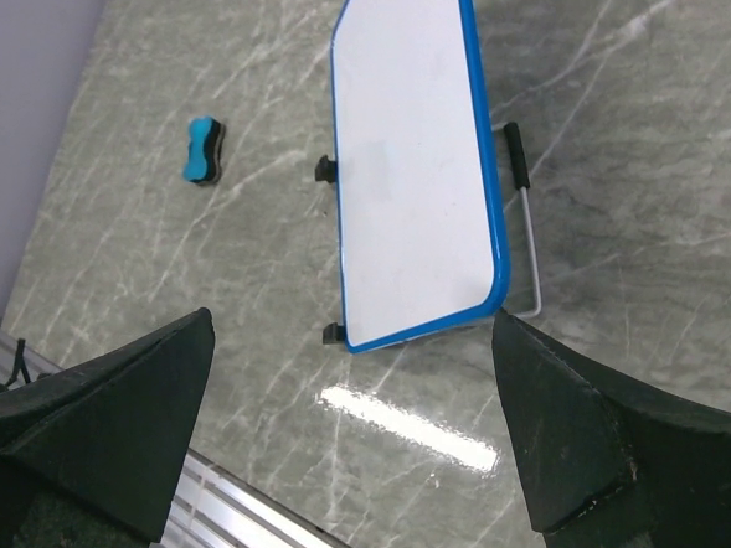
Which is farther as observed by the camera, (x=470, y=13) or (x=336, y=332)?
(x=336, y=332)

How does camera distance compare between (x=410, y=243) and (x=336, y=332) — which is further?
(x=336, y=332)

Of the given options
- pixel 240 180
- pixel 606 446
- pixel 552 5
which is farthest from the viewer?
pixel 240 180

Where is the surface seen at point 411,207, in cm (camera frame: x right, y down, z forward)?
(2.7, -3.9, 28.3)

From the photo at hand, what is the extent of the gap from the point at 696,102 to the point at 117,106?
2.174 feet

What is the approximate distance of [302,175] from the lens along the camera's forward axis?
47.1cm

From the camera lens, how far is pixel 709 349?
0.290 m

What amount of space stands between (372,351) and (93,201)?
1.530ft

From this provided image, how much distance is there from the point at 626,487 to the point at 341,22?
17.37 inches

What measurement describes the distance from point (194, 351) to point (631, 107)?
337 mm

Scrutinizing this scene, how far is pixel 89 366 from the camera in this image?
0.331ft

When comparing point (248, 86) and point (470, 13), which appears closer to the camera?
point (470, 13)

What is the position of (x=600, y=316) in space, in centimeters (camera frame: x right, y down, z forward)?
(15.6, 2.8, 32.3)

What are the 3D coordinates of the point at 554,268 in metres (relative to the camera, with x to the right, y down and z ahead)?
(0.133, -0.004, 0.342)

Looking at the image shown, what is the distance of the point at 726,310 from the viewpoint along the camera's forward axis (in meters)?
0.289

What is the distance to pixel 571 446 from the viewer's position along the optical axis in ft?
0.301

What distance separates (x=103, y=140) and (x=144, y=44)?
5.62 inches

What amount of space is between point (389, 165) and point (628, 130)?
0.560 feet

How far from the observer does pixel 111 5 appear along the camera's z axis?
71.5 centimetres

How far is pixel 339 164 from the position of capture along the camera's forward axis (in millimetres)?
419

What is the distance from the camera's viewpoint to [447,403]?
363mm

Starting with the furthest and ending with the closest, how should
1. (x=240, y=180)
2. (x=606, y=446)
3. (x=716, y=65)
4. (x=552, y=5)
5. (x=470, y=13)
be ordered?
(x=240, y=180), (x=552, y=5), (x=716, y=65), (x=470, y=13), (x=606, y=446)

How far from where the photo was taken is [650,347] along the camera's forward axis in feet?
1.002
